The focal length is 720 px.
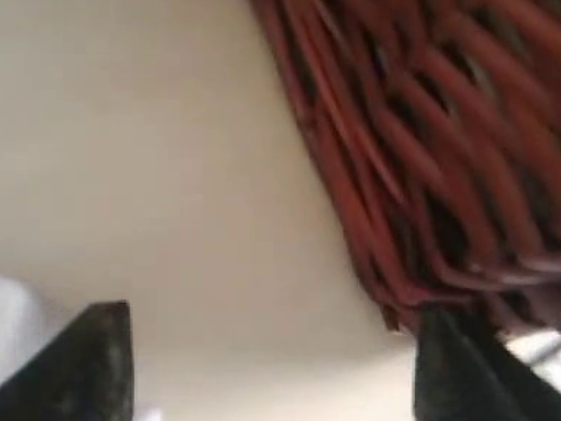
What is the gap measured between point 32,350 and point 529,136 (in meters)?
0.122

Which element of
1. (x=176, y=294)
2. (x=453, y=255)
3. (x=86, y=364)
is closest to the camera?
(x=86, y=364)

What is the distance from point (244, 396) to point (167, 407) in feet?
0.064

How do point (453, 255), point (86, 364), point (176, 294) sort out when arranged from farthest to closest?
point (176, 294)
point (453, 255)
point (86, 364)

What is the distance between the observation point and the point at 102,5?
20.9 cm

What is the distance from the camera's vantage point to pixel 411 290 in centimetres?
17.0

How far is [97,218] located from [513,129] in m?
0.110

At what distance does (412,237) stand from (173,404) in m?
0.071

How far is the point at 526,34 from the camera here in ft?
0.377

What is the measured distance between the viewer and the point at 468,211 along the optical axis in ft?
0.464

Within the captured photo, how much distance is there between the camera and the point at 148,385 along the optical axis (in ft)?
0.586

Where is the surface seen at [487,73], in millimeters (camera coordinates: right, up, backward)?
(36, 24, -126)

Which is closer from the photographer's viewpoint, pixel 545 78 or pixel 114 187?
pixel 545 78

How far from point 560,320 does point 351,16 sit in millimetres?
79

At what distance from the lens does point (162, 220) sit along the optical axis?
193mm

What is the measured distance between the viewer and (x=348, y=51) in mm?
168

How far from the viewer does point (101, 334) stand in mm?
102

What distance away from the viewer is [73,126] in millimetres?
194

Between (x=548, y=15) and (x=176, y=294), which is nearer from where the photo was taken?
(x=548, y=15)

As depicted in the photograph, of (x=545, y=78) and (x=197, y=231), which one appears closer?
(x=545, y=78)

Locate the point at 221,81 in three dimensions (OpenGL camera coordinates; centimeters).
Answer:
(-1.8, 3.9, -21.2)

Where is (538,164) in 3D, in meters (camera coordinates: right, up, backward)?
(0.043, 0.008, -0.120)
